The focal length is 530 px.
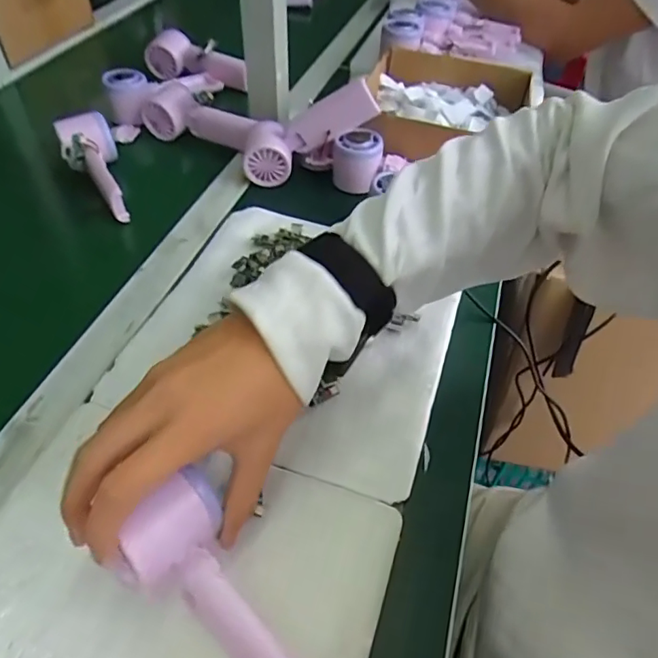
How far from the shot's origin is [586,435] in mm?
603

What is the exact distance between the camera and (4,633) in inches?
11.69

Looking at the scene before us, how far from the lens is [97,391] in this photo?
16.08 inches

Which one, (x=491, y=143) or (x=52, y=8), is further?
(x=52, y=8)

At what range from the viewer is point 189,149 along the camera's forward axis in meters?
0.675

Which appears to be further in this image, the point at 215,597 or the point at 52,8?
the point at 52,8

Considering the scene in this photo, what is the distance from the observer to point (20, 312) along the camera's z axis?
802 millimetres

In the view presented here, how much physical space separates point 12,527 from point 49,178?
26.13 inches

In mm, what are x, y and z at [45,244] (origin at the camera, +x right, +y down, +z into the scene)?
(-440, -132, 825)

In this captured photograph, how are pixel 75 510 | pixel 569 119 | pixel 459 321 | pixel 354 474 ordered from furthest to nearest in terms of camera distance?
pixel 459 321
pixel 354 474
pixel 569 119
pixel 75 510

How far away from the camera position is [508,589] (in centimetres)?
36.6

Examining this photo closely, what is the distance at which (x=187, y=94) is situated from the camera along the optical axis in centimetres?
64.5

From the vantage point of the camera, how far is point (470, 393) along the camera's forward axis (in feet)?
1.734

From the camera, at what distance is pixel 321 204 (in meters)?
0.624

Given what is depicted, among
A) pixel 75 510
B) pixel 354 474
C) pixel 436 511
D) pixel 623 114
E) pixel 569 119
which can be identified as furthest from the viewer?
pixel 436 511

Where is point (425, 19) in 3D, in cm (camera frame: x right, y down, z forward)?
(13.6, -43.7, 74.9)

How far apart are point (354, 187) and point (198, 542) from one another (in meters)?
0.430

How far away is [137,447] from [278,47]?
1.659ft

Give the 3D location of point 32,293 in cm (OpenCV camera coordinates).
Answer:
(-45.1, -5.3, 80.9)

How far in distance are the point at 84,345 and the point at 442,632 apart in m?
0.462

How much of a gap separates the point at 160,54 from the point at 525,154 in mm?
619

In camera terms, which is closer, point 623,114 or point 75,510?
point 75,510

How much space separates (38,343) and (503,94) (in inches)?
30.57
